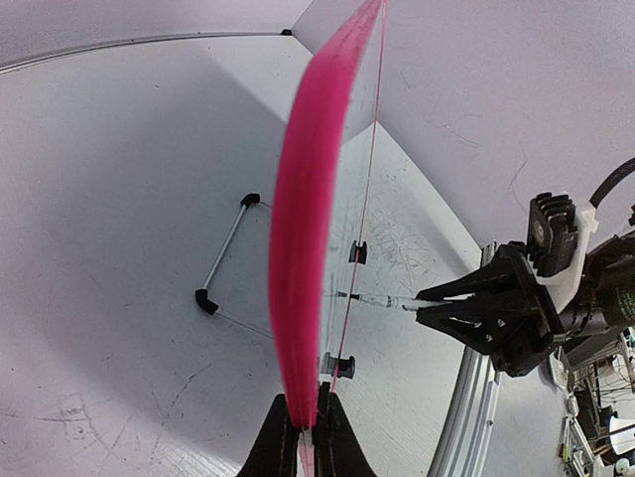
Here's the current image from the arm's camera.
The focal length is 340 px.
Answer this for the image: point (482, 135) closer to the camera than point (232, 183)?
no
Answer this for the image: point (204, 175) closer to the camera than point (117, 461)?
no
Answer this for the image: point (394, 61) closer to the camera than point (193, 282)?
no
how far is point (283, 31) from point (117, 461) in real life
0.883 meters
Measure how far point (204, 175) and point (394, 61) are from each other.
0.558 meters
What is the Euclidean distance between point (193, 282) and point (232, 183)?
0.139 meters
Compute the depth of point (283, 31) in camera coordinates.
0.747 meters
